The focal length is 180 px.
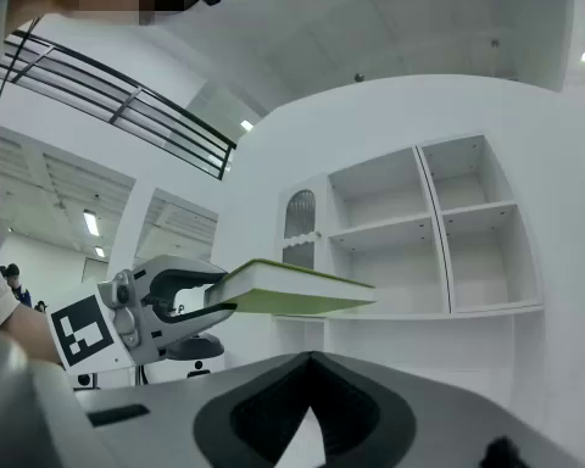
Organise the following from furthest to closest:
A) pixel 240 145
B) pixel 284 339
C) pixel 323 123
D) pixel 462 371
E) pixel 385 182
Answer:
1. pixel 240 145
2. pixel 323 123
3. pixel 385 182
4. pixel 284 339
5. pixel 462 371

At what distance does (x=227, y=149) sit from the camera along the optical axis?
2.862 m

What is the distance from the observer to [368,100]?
1.319 metres

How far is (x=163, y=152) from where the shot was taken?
6.311ft

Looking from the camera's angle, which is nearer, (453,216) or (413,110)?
(453,216)

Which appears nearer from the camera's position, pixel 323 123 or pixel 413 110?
pixel 413 110

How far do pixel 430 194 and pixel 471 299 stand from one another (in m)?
0.433

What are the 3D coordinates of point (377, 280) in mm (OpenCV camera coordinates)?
(386, 208, 765)

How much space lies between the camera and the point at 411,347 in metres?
0.568

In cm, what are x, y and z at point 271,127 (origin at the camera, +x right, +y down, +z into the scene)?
(-29.3, -141.1, 232.2)

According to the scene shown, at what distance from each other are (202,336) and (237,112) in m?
4.162

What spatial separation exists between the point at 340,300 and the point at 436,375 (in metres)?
0.693

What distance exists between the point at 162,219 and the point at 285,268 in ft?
9.961

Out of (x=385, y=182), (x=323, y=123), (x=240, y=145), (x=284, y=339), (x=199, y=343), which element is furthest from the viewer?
(x=240, y=145)

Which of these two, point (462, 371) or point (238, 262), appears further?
point (238, 262)

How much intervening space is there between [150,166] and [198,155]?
2.446ft

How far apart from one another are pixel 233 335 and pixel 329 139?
1757 mm

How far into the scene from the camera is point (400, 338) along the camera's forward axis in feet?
2.012

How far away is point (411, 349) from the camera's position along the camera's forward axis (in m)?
0.566

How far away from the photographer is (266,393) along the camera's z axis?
0.058 m

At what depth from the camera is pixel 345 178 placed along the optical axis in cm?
86.9

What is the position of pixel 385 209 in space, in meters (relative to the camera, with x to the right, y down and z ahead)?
(0.465, -0.136, 0.864)

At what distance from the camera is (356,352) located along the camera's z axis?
0.697 metres
